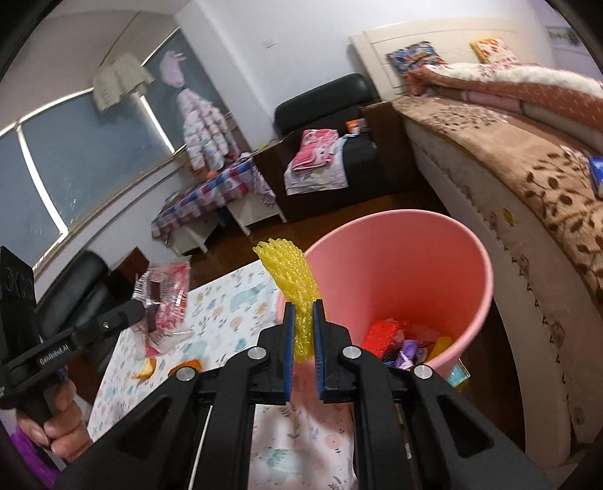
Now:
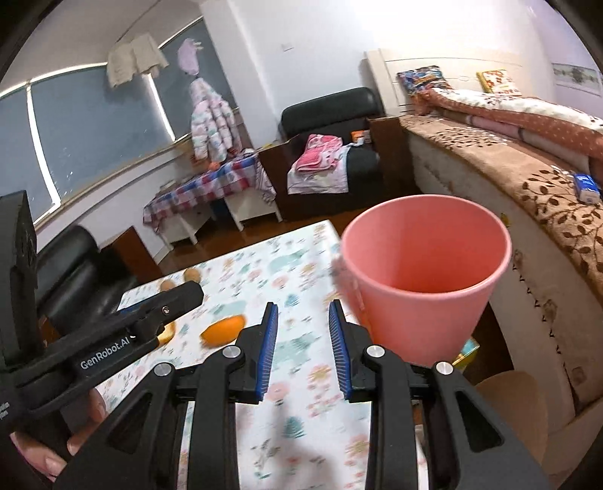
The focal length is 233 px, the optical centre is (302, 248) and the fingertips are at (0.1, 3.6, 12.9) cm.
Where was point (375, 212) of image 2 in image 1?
[343, 232]
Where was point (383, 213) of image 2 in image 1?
[352, 233]
